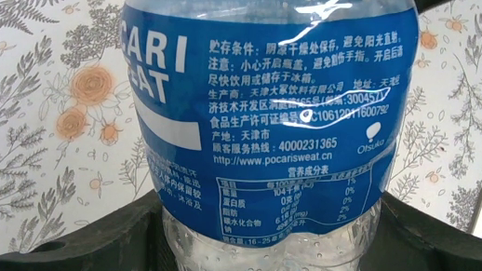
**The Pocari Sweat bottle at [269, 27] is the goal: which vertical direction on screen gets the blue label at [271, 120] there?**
up

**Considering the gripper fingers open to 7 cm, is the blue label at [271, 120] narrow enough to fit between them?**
yes

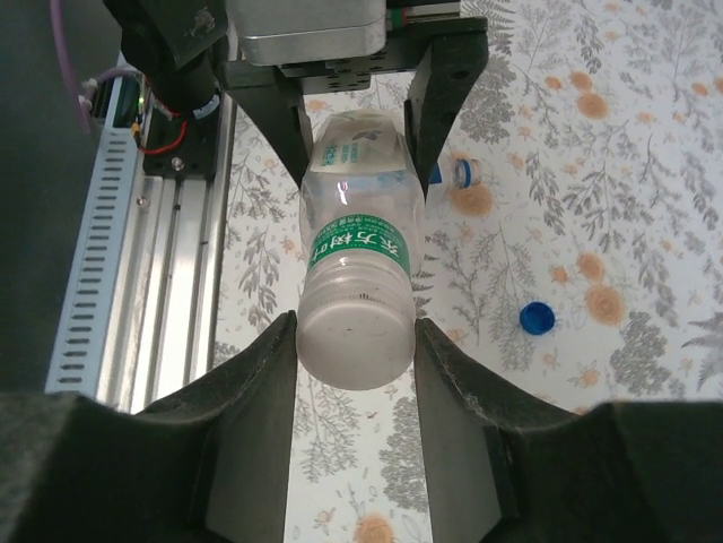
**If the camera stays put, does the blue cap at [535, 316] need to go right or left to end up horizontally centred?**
left

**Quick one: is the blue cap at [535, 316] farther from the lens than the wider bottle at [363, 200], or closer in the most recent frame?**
farther

